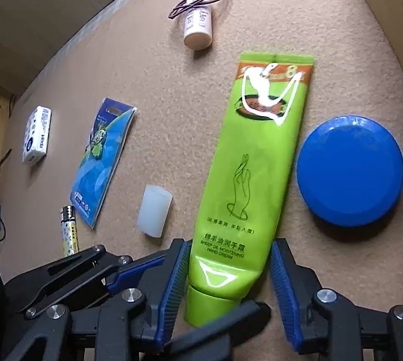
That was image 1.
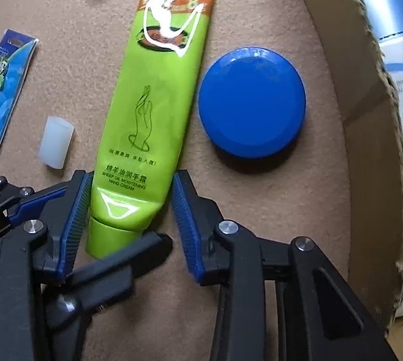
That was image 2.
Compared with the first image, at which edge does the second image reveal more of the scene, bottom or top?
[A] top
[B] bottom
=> [B] bottom
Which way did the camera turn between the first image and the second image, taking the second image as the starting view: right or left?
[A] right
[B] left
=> [B] left
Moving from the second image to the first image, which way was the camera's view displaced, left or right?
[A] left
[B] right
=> [A] left
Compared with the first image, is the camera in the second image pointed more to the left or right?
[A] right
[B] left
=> [A] right
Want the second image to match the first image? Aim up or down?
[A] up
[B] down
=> [A] up
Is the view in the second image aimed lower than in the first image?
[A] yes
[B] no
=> [A] yes
